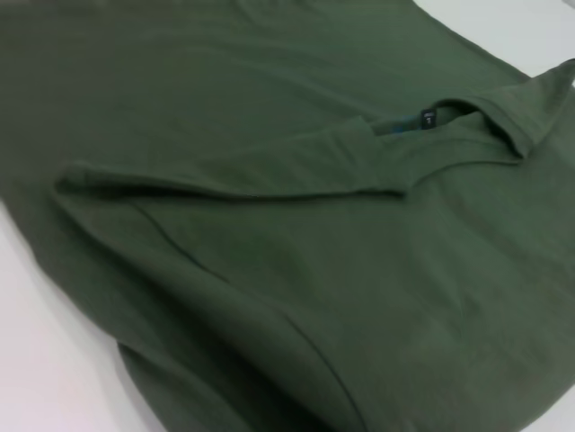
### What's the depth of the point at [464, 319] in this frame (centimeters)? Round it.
28 centimeters

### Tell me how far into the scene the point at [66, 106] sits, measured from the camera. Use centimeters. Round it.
31 centimeters

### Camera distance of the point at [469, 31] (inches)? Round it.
24 inches

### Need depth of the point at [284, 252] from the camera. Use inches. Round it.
11 inches

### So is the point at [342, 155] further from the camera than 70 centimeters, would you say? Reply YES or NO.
NO

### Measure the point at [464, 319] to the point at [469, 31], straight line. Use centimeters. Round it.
44 centimeters

